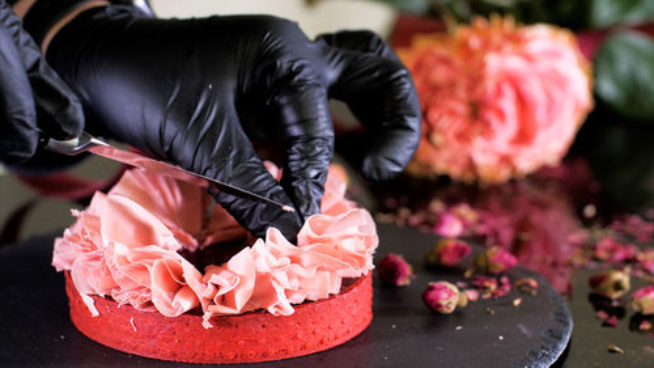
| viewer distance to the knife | 530 mm |
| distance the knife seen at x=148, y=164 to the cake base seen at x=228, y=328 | 84 mm |
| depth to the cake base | 514 mm |
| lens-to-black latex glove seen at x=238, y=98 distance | 561 mm |
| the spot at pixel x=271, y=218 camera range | 532 mm |
